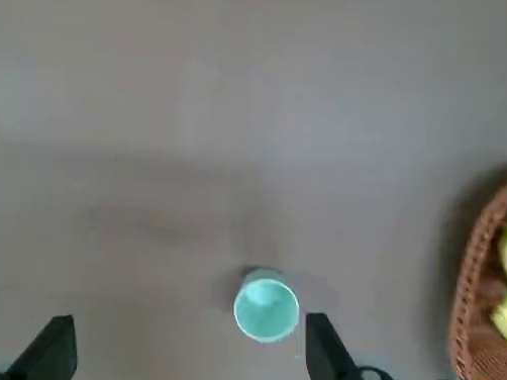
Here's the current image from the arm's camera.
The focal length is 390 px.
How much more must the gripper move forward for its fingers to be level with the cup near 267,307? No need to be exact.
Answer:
37 centimeters
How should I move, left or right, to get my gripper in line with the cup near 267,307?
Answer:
right
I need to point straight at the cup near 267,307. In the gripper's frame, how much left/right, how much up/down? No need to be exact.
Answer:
8 centimeters to the right, 16 centimeters down
